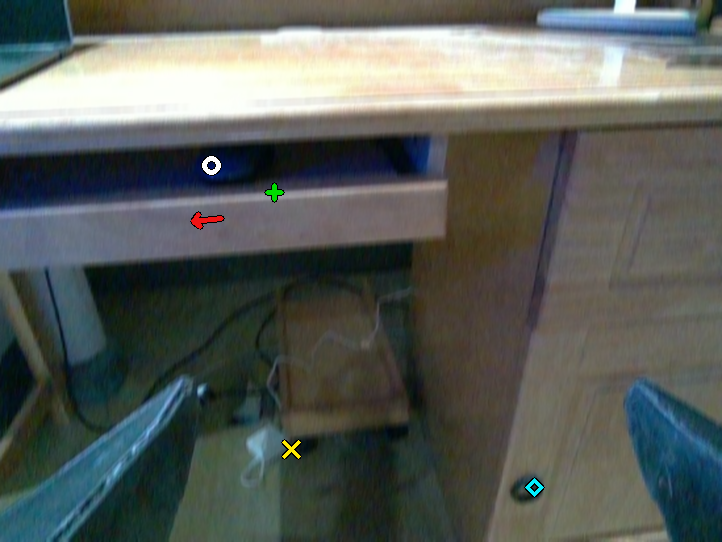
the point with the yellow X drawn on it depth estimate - 1.082 m.
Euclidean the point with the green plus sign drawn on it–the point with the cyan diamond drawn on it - 0.505 m.
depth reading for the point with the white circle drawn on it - 0.374 m.
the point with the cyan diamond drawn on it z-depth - 0.641 m.
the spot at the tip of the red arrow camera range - 0.372 m.
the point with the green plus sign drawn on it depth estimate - 0.371 m.
